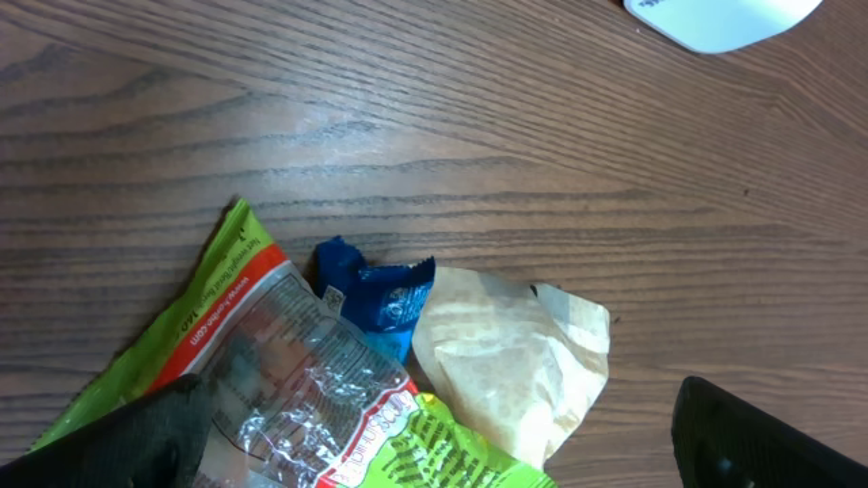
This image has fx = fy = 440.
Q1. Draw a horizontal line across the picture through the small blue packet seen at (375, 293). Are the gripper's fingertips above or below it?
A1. below

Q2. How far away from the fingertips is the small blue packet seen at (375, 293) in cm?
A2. 9.1 cm

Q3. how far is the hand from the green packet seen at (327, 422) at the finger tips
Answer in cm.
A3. 8.3 cm

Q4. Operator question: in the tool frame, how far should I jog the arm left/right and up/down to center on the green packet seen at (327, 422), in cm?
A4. 3.9 cm left and 5.7 cm down

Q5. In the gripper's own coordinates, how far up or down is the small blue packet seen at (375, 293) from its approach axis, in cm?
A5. 2.5 cm down

